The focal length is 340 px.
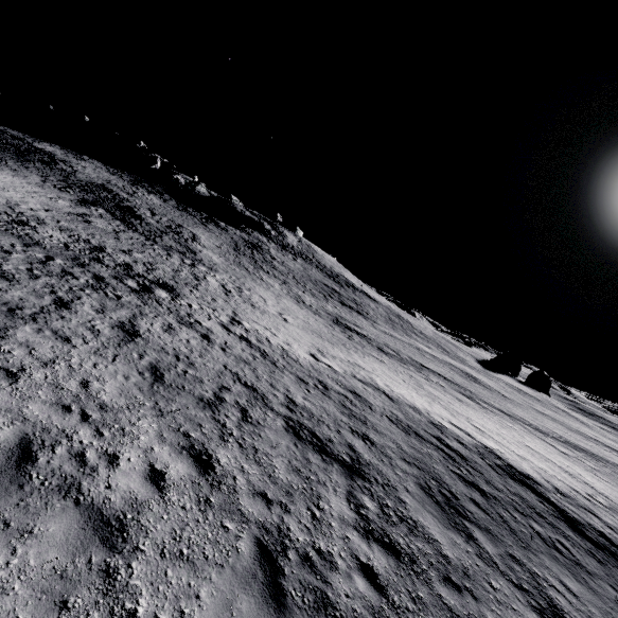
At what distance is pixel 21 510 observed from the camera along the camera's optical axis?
174 inches

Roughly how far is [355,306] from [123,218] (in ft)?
111

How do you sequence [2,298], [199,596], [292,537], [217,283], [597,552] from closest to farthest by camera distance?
[199,596]
[292,537]
[2,298]
[597,552]
[217,283]

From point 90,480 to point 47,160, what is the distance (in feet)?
165

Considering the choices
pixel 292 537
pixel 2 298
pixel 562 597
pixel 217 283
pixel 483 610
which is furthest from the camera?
pixel 217 283

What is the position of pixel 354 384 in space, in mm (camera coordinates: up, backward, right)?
(-3702, -16444, 2253)

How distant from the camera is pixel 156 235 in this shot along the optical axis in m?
34.5

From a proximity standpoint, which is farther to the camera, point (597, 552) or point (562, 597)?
point (597, 552)

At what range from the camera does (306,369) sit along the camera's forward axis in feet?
50.4

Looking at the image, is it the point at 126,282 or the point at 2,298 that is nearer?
the point at 2,298

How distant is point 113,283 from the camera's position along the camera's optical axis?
50.2 feet

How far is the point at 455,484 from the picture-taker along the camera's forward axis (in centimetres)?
1055

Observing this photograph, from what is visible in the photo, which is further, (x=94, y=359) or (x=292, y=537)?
(x=94, y=359)

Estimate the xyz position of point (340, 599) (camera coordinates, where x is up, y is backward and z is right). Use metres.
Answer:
(-4.54, -5.20, 0.50)

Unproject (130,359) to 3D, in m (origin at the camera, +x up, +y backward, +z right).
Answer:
(-1.39, -9.26, -4.79)

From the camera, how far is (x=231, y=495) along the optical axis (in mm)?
6208

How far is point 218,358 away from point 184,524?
7003 mm

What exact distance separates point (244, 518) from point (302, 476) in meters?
2.08

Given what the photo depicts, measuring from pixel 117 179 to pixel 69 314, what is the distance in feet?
167

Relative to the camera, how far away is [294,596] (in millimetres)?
4924

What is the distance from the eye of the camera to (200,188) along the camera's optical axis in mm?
73918

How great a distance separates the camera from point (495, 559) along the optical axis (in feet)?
26.0

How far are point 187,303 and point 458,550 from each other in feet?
48.8
